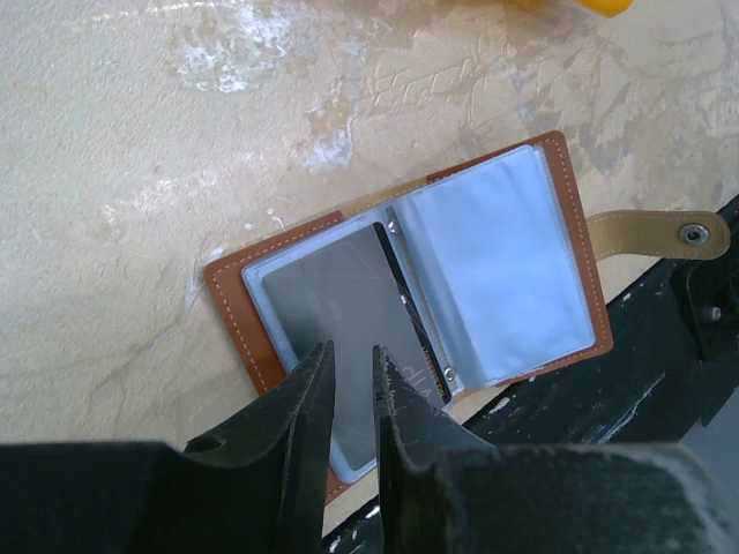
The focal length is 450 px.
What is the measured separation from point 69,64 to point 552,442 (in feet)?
0.871

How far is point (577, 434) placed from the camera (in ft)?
0.823

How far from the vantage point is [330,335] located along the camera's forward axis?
171mm

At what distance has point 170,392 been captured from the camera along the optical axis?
0.153m

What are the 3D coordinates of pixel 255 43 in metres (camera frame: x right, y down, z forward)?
(-0.044, -0.087, 0.164)

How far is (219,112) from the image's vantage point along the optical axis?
158 millimetres

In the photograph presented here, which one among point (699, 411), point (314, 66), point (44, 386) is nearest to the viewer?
point (44, 386)

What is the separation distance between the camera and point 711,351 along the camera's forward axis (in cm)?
30.7

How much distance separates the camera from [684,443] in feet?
0.975

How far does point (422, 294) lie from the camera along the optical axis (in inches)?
7.52

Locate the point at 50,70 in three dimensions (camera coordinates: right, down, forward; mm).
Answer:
(-99, -64, 135)

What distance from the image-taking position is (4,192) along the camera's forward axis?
130mm

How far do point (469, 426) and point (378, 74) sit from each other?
165 millimetres

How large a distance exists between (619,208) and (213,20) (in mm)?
238

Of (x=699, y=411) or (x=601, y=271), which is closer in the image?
(x=601, y=271)

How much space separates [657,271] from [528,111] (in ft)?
0.470

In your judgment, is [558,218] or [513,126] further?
[513,126]
